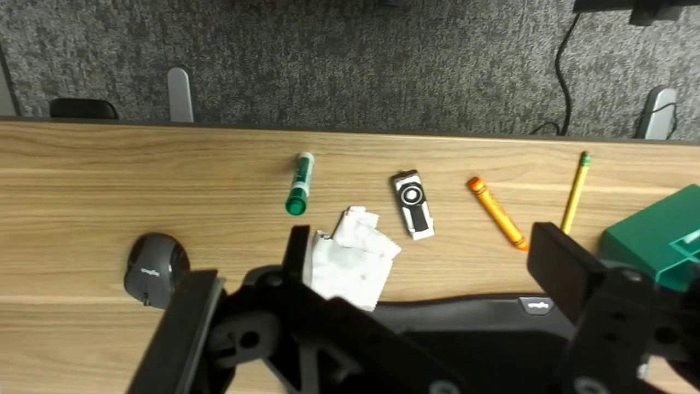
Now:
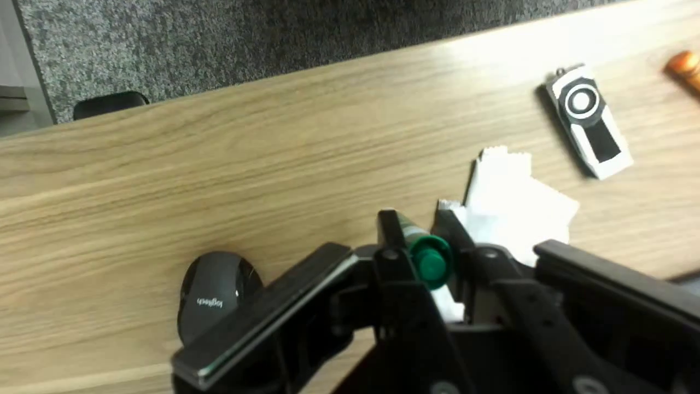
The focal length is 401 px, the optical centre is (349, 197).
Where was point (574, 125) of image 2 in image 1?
[404, 207]
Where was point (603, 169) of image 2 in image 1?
[416, 235]
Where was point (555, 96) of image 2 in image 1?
[397, 188]
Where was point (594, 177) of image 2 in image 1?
[411, 237]
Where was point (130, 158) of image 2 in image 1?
[99, 160]
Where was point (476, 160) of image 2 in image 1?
[344, 211]
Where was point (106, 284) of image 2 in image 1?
[68, 239]
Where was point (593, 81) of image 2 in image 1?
[420, 185]
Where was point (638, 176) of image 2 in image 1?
[439, 239]
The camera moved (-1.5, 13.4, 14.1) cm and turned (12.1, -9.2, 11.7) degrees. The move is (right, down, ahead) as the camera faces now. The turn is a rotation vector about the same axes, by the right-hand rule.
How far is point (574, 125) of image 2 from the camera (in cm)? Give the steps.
Same point in image 1: (404, 207)
Lens distortion: small
Corrected for the turn = (404, 207) rotated by (-12.1, 9.2, -11.7) degrees = (484, 276)
Shift in y = 276 - 125 = 151 px
Pixels from centre = 276 - 197 = 79 px
Depth = (focal length * move down - pixels from centre * move ahead) / shift = (401 * 13.4 - 79 * 14.1) / 151 = (5373.4 - 1113.9) / 151 = 4259.5 / 151 = 28.2 cm
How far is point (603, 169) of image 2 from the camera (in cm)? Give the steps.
Same point in image 1: (416, 235)
Lens distortion: small
Corrected for the turn = (416, 235) rotated by (-12.1, 9.2, -11.7) degrees = (505, 304)
Shift in y = 304 - 169 = 135 px
Pixels from centre = 304 - 197 = 107 px
Depth = (focal length * move down - pixels from centre * move ahead) / shift = (401 * 13.4 - 107 * 14.1) / 135 = (5373.4 - 1508.7) / 135 = 3864.7 / 135 = 28.6 cm
